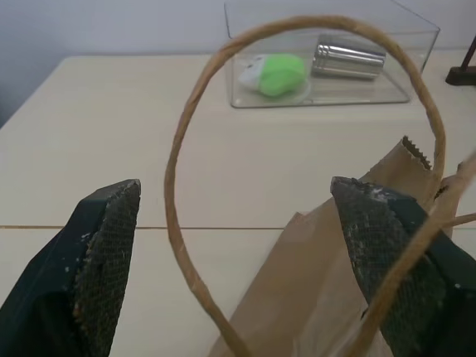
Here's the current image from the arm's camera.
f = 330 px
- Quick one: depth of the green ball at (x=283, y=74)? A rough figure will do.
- 0.43m
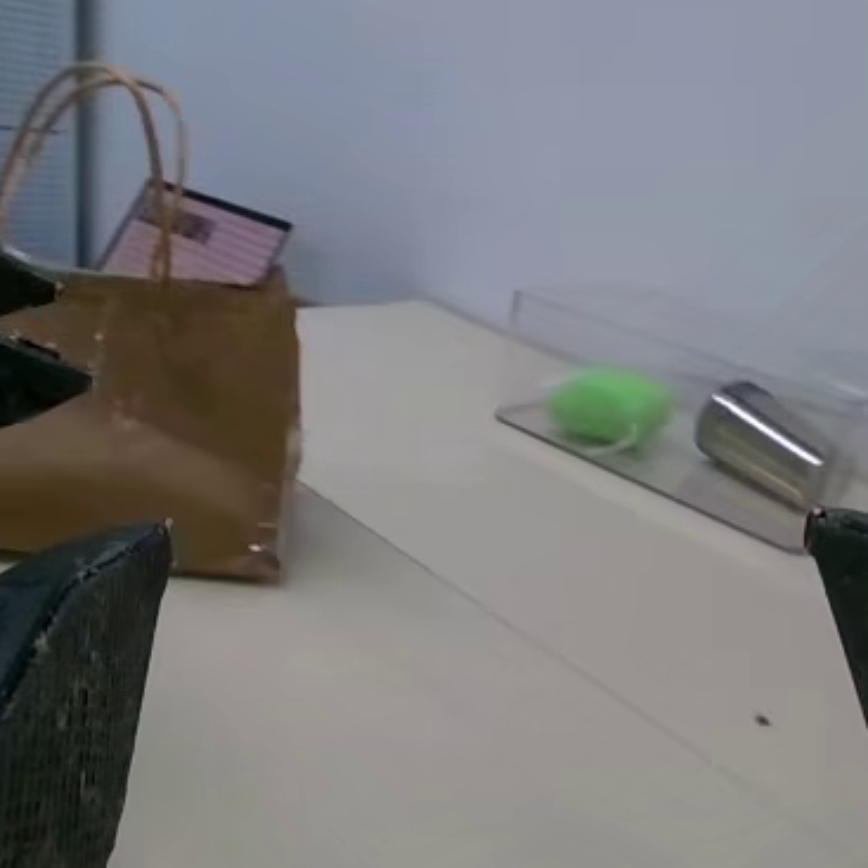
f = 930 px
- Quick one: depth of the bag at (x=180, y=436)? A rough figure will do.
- 0.41m
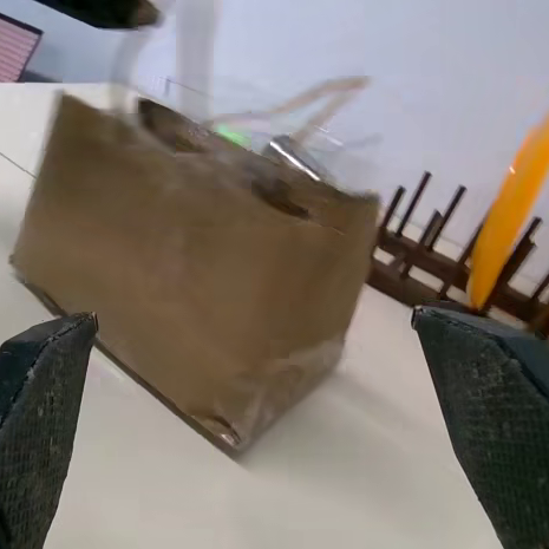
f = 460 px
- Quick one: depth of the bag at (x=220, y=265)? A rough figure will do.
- 0.23m
